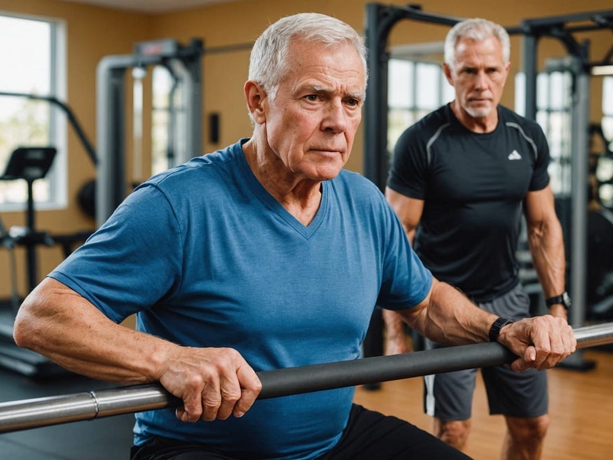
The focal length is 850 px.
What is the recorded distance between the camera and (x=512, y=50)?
6.51 m

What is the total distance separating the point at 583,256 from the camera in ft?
15.7

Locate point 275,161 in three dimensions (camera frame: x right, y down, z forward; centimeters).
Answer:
(-5, -12, 145)

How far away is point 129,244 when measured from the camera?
4.21 feet

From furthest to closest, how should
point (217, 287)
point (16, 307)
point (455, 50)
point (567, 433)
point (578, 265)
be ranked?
point (16, 307) > point (578, 265) > point (567, 433) > point (455, 50) > point (217, 287)

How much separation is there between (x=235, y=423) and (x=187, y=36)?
23.4ft

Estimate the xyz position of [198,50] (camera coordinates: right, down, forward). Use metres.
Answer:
(-0.68, -1.13, 5.35)

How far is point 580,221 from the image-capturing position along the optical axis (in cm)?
478

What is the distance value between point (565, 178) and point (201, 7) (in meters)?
3.74

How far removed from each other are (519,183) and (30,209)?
3503 mm

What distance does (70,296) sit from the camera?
122cm

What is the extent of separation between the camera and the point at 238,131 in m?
7.60

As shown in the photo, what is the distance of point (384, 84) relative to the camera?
13.3 ft

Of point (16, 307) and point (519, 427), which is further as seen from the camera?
point (16, 307)

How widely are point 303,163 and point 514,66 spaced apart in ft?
18.2

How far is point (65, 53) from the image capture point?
724 centimetres

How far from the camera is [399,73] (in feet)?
23.4

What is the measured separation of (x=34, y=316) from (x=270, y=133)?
488mm

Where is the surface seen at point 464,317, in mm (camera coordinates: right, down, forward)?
(302, 167, 1645)

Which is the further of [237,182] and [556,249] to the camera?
[556,249]

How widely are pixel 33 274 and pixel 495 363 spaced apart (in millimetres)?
4050

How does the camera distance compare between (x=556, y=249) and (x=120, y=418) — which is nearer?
(x=556, y=249)

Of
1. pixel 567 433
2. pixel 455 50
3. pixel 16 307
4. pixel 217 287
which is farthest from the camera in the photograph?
pixel 16 307
